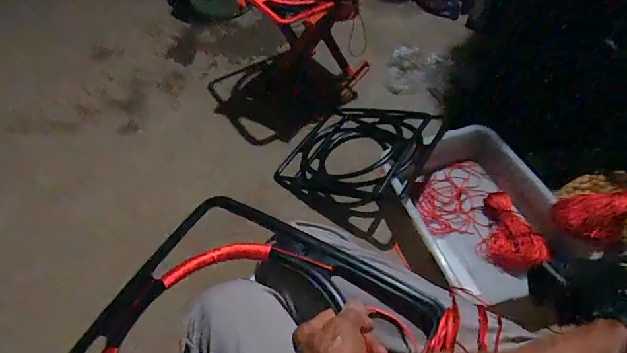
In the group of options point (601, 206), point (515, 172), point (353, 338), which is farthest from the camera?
point (515, 172)

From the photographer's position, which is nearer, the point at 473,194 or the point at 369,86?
the point at 473,194

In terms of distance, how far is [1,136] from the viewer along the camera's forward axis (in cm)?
88.8

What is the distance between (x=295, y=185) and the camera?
1017 millimetres

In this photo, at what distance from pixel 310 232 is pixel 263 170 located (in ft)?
1.075

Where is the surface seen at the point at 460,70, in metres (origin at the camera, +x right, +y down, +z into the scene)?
(0.479, -0.345, 1.268)

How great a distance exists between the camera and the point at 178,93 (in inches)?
49.43

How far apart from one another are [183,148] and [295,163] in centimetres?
34.3

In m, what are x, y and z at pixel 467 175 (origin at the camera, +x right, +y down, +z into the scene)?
(0.395, -0.003, 0.996)

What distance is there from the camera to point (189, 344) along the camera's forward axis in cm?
38.5

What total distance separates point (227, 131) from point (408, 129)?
535mm

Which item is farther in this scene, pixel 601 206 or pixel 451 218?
pixel 451 218

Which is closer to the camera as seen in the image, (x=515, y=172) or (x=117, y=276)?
(x=117, y=276)

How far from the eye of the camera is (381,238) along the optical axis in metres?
0.919

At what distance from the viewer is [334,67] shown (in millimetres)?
1361

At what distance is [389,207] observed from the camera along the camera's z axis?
92.5 centimetres

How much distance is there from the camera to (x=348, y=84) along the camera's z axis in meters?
1.383

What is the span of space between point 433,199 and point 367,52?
609 mm

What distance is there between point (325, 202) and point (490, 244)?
0.387 meters

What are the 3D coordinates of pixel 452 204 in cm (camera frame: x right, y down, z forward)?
(33.7, 6.8, 94.4)

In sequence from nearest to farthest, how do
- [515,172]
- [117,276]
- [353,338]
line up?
[353,338] < [117,276] < [515,172]

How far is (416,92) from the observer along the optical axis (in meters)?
1.282

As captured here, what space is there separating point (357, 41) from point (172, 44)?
0.766 meters
